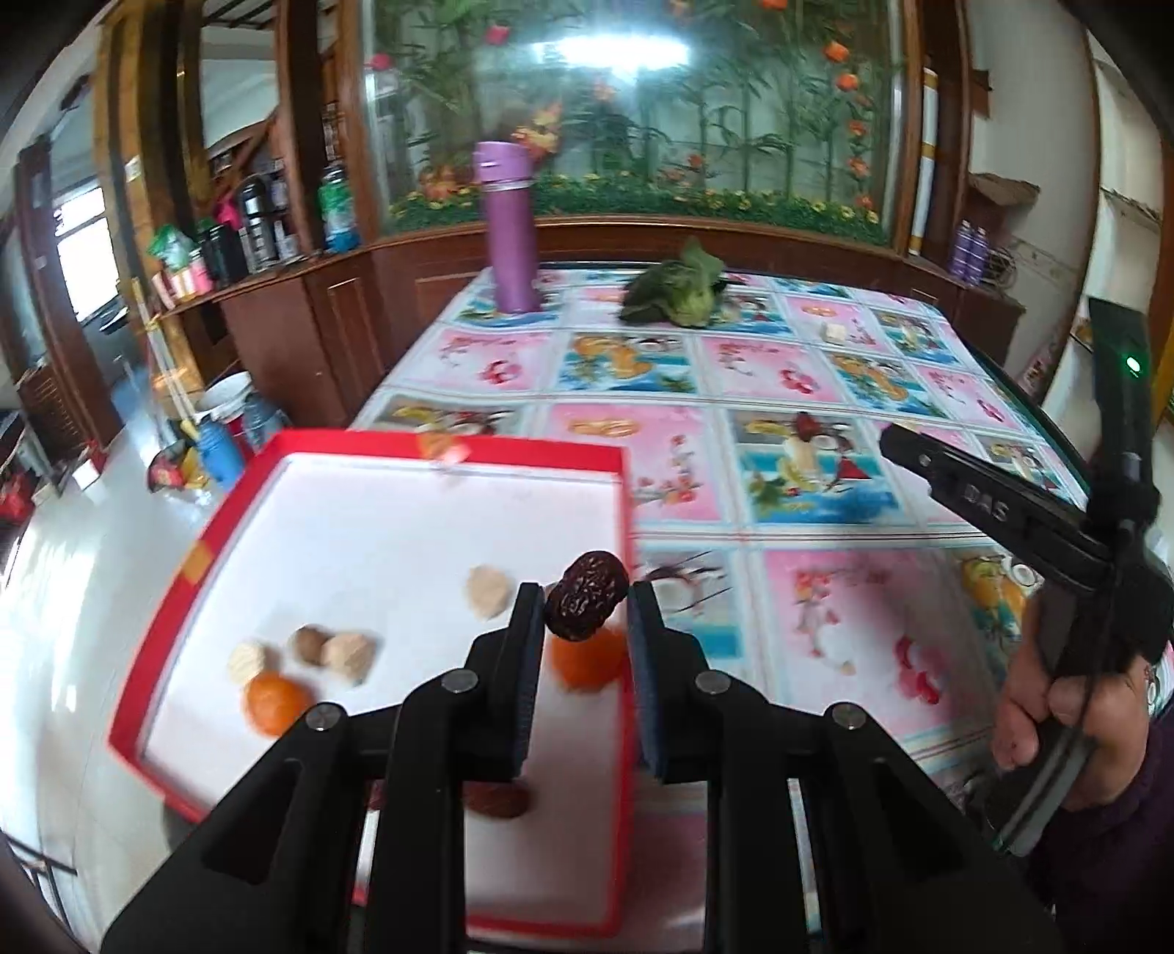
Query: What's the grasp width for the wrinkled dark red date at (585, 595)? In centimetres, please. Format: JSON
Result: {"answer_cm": 1.7}
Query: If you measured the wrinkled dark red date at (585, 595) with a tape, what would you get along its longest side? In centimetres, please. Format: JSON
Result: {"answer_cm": 2.7}
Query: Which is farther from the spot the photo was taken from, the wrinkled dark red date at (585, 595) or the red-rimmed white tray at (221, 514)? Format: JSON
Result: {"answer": "red-rimmed white tray"}
